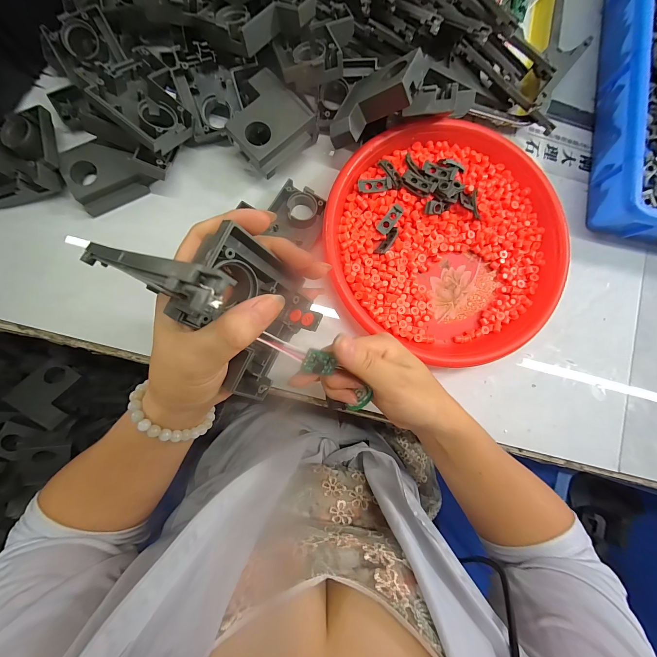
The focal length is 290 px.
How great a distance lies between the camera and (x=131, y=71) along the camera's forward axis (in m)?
0.270

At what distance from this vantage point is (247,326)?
0.141 metres

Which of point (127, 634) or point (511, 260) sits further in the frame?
point (511, 260)

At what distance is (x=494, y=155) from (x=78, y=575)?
0.521m

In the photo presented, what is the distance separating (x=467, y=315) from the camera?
31.8 centimetres

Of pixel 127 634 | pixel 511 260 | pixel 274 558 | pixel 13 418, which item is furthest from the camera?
pixel 13 418

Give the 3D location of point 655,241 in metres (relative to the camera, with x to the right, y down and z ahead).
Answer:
(0.388, -0.104, 0.343)

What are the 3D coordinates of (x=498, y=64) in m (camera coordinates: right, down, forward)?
(0.189, -0.292, 0.320)

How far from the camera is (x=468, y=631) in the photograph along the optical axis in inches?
7.11

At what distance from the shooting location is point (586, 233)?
0.348m

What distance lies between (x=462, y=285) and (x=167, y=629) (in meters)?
0.354

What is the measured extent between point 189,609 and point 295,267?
0.203 m

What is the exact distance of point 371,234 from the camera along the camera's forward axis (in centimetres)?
30.9

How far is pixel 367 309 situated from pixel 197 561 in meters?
0.244

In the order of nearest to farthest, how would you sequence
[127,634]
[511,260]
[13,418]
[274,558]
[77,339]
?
1. [127,634]
2. [274,558]
3. [77,339]
4. [511,260]
5. [13,418]

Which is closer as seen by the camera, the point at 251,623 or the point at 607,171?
the point at 251,623

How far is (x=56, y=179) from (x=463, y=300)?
42.6cm

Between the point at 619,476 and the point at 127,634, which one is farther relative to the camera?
the point at 619,476

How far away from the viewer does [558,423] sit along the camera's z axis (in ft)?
1.055

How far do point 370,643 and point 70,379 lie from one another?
48.9 centimetres

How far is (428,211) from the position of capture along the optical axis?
0.305 meters

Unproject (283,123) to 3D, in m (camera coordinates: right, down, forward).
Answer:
(-0.044, -0.197, 0.277)

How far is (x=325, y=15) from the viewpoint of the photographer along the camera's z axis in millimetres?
294
